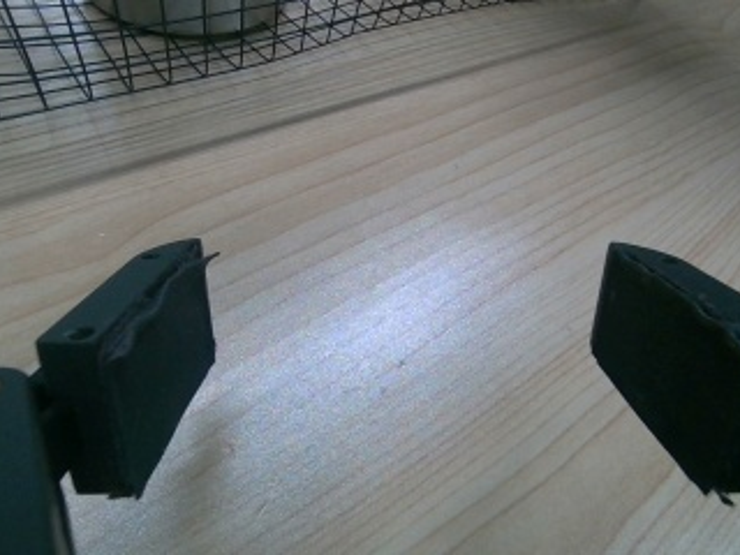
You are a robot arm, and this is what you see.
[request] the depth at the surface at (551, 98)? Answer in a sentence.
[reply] Measured from the camera, the surface at (551, 98) is 22.6 cm away.
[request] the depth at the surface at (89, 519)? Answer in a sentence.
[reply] Measured from the camera, the surface at (89, 519) is 10.6 cm away.
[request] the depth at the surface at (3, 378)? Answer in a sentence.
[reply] Measured from the camera, the surface at (3, 378) is 6.8 cm away.
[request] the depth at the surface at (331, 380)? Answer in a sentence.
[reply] Measured from the camera, the surface at (331, 380) is 13.3 cm away.
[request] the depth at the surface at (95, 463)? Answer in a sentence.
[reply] Measured from the camera, the surface at (95, 463) is 7.1 cm away.
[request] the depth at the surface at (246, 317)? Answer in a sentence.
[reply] Measured from the camera, the surface at (246, 317) is 13.9 cm away.
